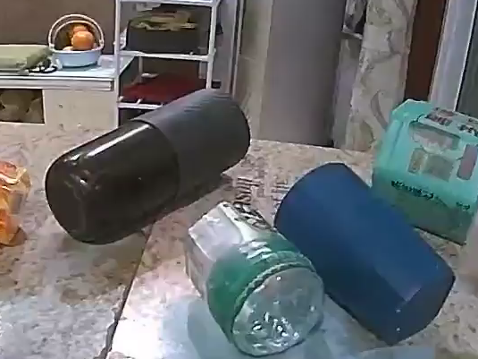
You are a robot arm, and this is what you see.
Measured from the camera's view, what's the offset of the teal box located at (x=434, y=156) from the black tumbler located at (x=107, y=188) in left/right, up/down and forward/back?
[a] right 0.248m, up 0.028m and forward 0.024m [b] left 0.248m, down 0.028m and forward 0.024m [c] right 0.248m, down 0.028m and forward 0.024m [d] left 0.248m, up 0.028m and forward 0.024m
Answer:
[a]
Does the black tumbler come in narrower than 0.2m?
[a] Yes [b] No
Answer:
[a]
